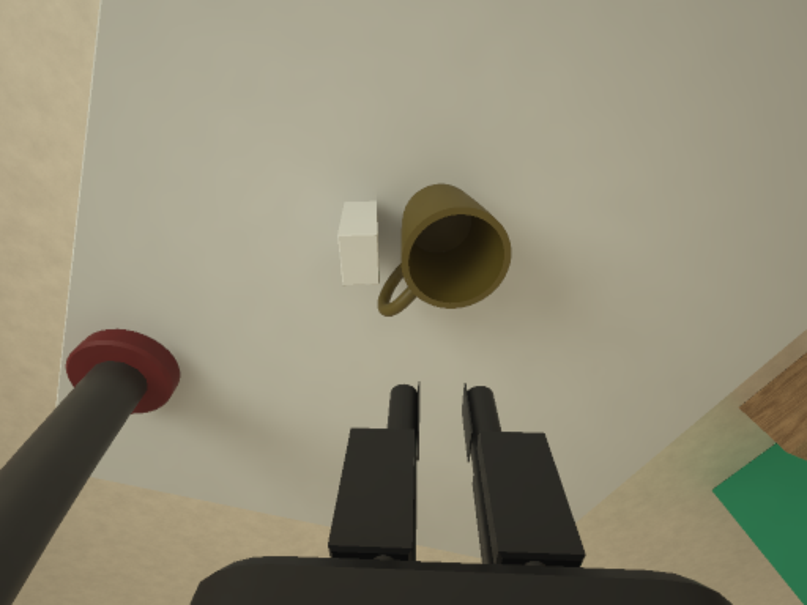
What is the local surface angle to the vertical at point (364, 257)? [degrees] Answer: 90°.
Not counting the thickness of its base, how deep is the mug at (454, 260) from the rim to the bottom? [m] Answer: 0.074 m.
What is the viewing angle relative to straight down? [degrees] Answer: 31°.
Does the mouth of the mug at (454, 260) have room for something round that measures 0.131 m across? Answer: No.
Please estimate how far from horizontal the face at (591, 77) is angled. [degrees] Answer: 0°.
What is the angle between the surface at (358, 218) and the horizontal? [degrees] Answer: 90°.
